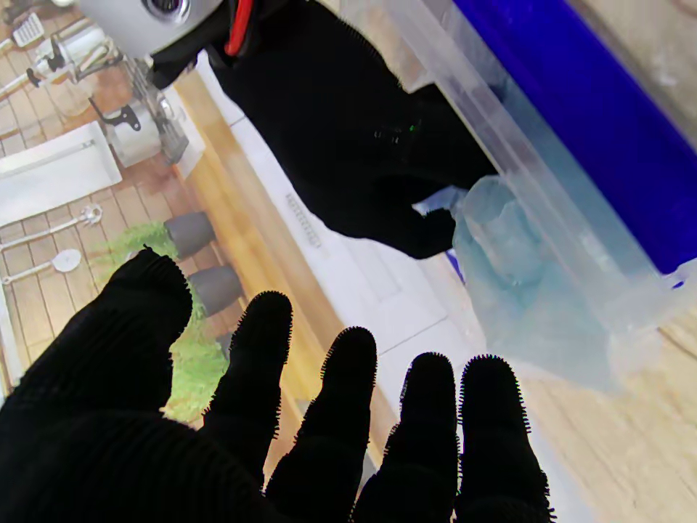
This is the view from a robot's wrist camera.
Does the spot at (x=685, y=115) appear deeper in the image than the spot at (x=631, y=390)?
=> Nope
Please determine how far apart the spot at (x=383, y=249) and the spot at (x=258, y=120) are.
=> 32.2 centimetres
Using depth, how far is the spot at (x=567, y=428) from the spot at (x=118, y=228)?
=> 50.3 centimetres
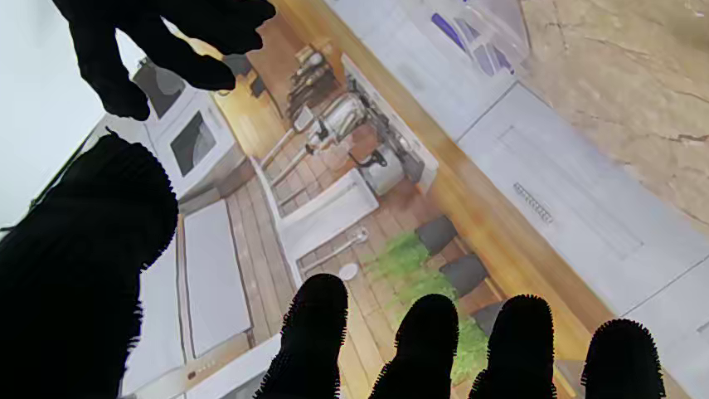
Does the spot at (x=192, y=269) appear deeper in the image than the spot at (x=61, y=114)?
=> Nope
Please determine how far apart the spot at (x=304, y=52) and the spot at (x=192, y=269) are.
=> 50.0 centimetres
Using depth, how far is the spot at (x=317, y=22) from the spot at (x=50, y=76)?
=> 83.6 centimetres
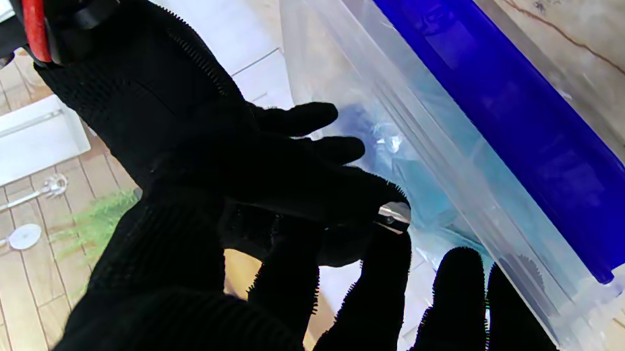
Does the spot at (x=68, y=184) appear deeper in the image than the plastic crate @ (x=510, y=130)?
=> Yep
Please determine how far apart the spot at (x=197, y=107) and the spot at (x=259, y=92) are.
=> 39.9 centimetres
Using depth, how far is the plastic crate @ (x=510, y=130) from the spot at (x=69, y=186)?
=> 49.7 centimetres
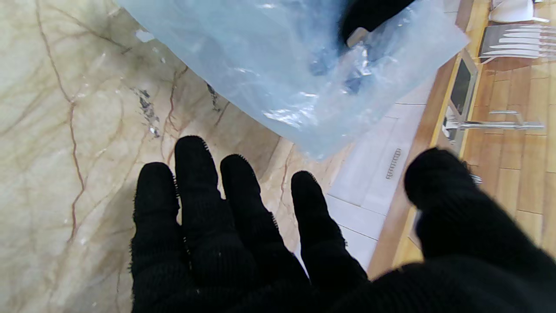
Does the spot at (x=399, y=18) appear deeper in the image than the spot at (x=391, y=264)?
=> Nope
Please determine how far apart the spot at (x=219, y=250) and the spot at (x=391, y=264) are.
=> 39.4 centimetres
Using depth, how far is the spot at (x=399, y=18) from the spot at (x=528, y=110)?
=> 47.5 centimetres
